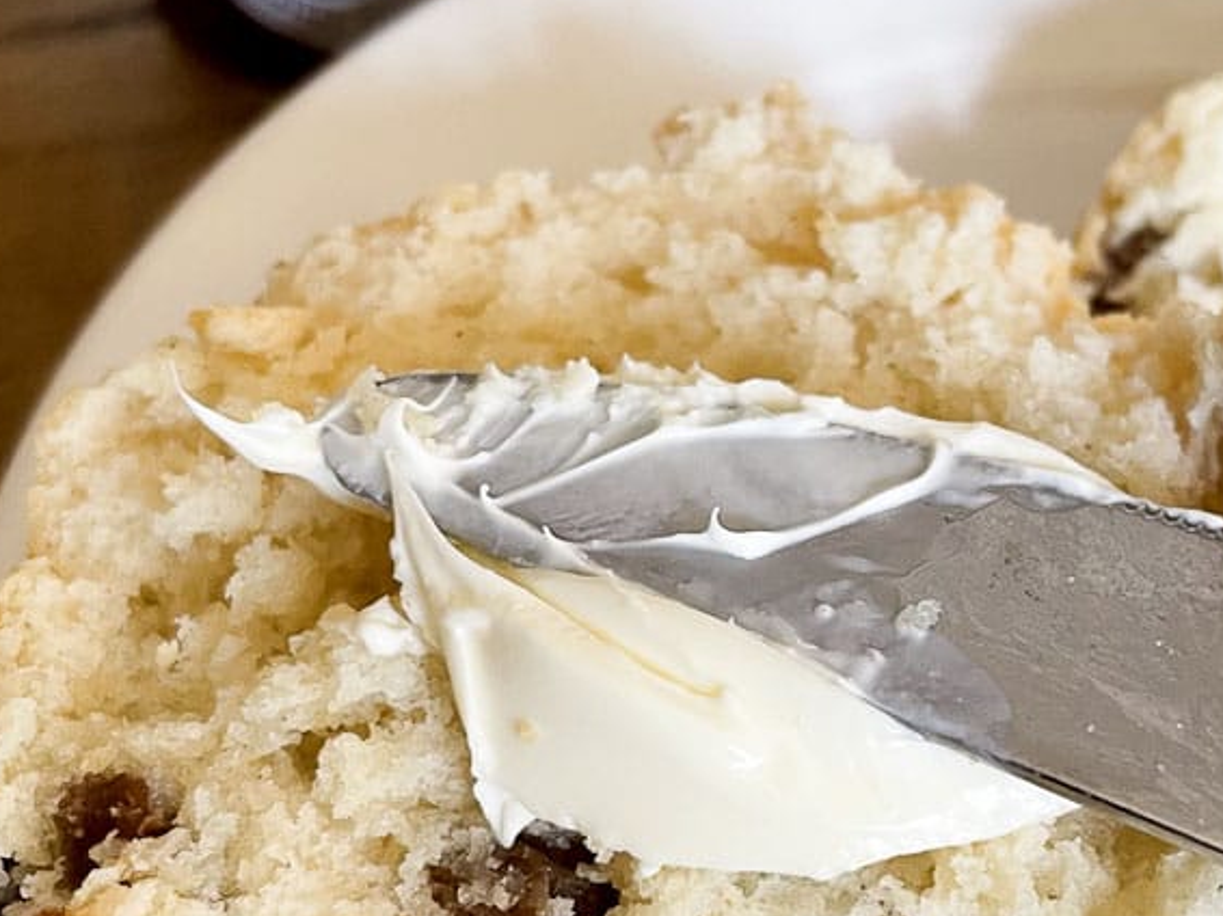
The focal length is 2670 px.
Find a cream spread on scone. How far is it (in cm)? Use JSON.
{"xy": [632, 651], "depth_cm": 14.6}
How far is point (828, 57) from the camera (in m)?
0.208
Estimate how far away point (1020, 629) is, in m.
0.146
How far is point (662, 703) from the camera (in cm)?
14.4
